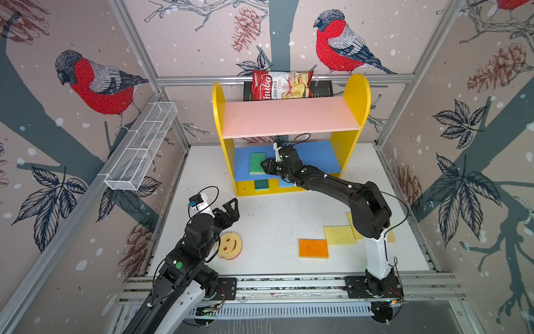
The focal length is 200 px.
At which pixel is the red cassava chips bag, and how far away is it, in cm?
(267, 85), 88.3 cm
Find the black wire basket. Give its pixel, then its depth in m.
(320, 88), 0.950 m
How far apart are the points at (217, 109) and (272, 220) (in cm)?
54.9
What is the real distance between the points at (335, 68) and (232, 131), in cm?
58.9
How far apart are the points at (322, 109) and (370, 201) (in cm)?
38.6
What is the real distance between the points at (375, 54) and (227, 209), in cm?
90.0
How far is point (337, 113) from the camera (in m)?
0.78
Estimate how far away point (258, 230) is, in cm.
90.2
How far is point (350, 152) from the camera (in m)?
0.83
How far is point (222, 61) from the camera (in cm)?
90.9
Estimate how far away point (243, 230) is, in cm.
88.8
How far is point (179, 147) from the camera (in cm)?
121.4
